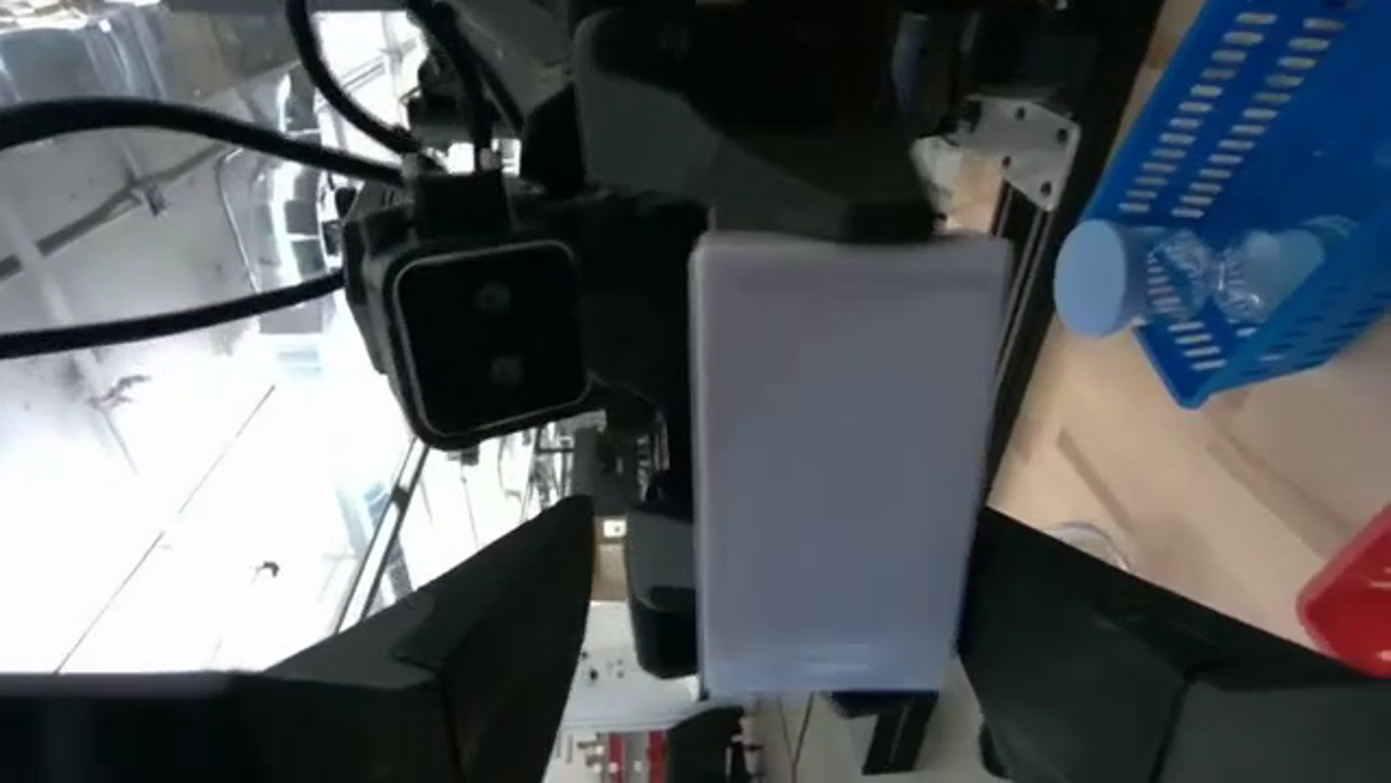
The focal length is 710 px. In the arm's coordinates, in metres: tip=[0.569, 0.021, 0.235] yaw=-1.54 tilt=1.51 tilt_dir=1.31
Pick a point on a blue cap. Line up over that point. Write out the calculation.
Blue cap: at (1131, 270)
Going straight down, the gripper lands: right of the picture
Error right in the picture ≈ -0.131 m
Error up in the picture ≈ 0.055 m
Picture right, in the arm's axes = (cos(yaw), sin(yaw)) = (cos(-1.54), sin(-1.54)) = (0.031, -1.000)
Picture up, in the arm's axes = (-sin(yaw), cos(yaw)) = (1.000, 0.031)
Move = error right × picture right + error up × picture up = -0.131 × (0.031, -1.000) + 0.055 × (1.000, 0.031) = (0.051, 0.133) m
Target = tip + move = (0.569, 0.021) + (0.051, 0.133) = (0.620, 0.154) m
Length of the move = √(0.051² + 0.133²) = 0.142 m
Already lined up (within 0.02 m)? 0.142 ≥ 0.02, so no
